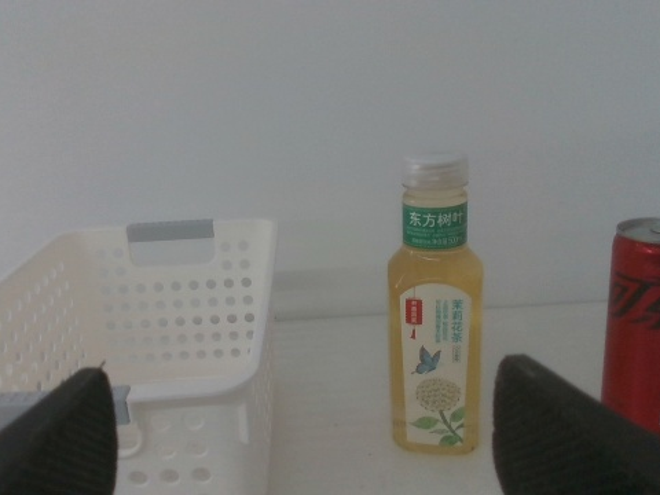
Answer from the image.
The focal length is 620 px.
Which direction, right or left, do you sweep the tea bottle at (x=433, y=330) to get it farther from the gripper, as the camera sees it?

Right.

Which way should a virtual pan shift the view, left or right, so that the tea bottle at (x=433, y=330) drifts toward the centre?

Right.

